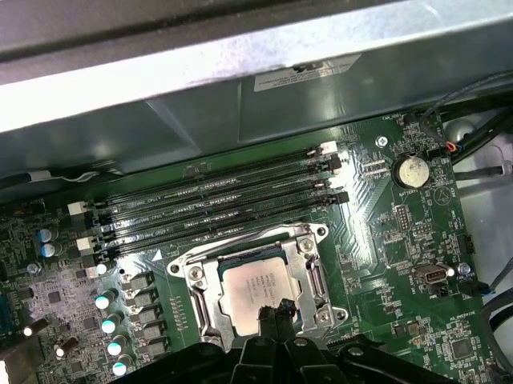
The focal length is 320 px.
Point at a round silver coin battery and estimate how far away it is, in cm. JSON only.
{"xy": [413, 170], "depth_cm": 20.2}
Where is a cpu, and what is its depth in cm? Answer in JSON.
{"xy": [256, 284], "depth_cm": 19.4}
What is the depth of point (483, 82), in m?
0.165
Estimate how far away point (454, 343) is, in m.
0.211
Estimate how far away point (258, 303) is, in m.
0.194
